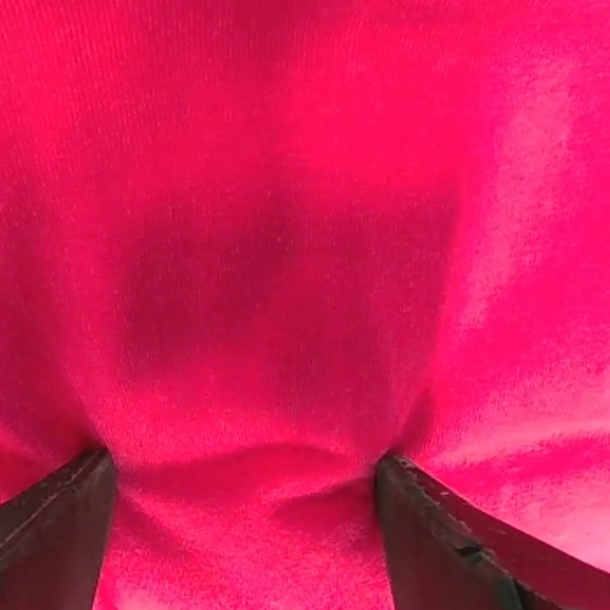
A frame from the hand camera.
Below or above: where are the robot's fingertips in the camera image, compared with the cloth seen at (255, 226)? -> below
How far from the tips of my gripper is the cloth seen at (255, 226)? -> 2 in
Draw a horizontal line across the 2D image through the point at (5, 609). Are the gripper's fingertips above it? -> yes
